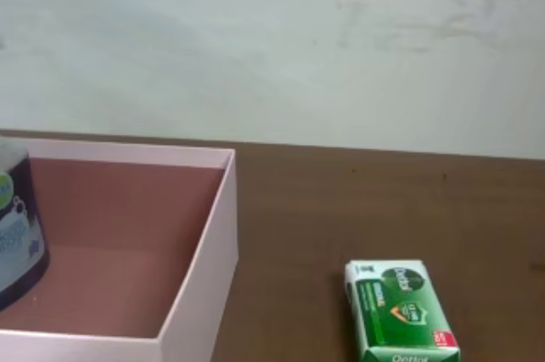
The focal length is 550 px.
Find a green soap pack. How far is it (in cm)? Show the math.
Position in the image: (407, 339)
Edges: (356, 320), (444, 315)
Size in the image = √((444 − 356)² + (320 − 315)²) = 88 px
Actual size ≈ 5.4 cm
Depth = focal length × actual size / size in the image = 550 × 5.4 / 88 = 33.8 cm
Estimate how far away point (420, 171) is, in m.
0.577
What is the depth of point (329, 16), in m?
0.560
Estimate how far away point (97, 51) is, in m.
0.602
